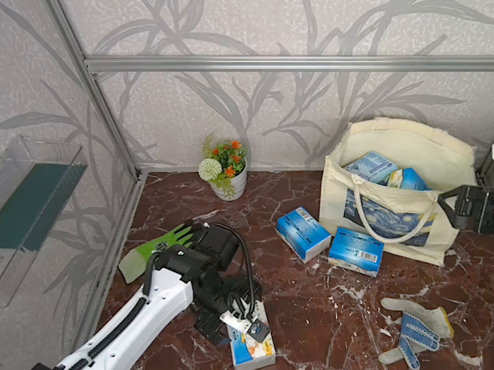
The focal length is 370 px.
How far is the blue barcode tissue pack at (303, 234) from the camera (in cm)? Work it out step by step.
Edges: (283, 214), (323, 254)
Actual size ≈ 15.5 cm
Size in the image = √((323 − 283)² + (254 − 214)²) = 57 px
Distance from the camera = focal length × actual size ÷ size in the image = 370 × 15.5 ÷ 57 = 100.6 cm
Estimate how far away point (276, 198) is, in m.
1.160
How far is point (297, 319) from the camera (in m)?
0.906
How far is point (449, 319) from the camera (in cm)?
90.7
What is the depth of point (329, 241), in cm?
100.7
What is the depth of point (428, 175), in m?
1.020
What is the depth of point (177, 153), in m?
1.216
